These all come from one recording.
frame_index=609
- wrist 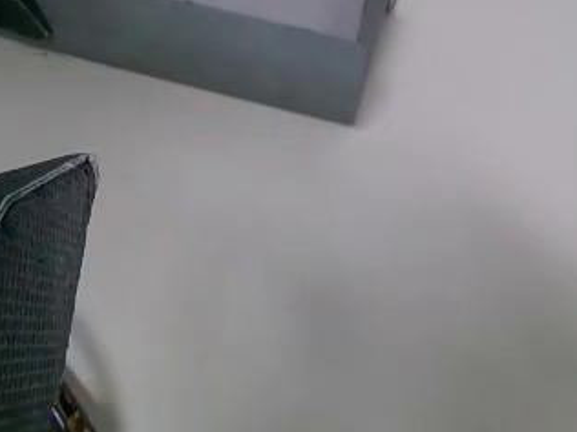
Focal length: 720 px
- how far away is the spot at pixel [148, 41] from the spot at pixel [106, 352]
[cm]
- 10.5cm.
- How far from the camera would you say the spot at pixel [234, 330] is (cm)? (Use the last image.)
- 19.2cm.
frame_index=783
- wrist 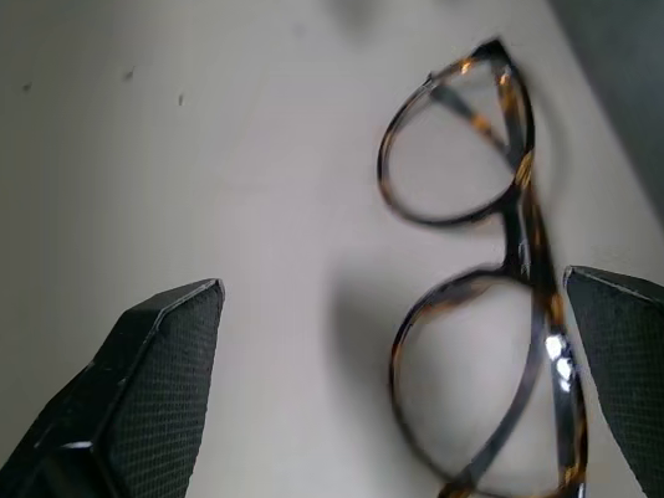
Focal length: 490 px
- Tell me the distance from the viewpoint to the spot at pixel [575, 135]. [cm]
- 14.5cm.
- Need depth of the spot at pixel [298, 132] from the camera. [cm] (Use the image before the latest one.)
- 23.5cm.
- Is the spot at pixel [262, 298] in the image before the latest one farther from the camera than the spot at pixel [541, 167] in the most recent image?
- Yes.
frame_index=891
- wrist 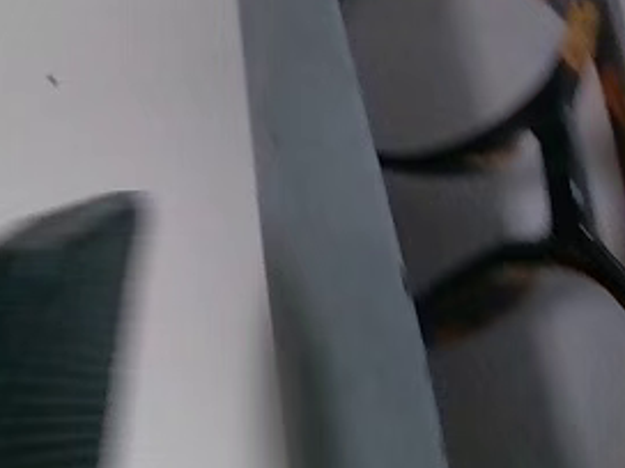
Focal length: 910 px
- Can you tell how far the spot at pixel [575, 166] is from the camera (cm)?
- 13.0cm.
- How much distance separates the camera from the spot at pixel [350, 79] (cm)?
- 9.3cm.
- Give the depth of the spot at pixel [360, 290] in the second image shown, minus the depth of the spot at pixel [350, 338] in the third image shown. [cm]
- 5.2cm.
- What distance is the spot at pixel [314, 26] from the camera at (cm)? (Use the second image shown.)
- 17.3cm.
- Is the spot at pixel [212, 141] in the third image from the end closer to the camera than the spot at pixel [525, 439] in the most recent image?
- No.
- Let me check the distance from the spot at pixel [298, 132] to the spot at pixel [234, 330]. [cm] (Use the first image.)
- 7.4cm.
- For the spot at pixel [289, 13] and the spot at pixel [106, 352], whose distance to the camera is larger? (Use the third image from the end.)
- The spot at pixel [289, 13].
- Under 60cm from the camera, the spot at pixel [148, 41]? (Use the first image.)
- Yes.
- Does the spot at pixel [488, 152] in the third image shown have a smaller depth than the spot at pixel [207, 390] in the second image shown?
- No.
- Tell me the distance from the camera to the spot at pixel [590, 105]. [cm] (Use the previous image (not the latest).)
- 14.7cm.
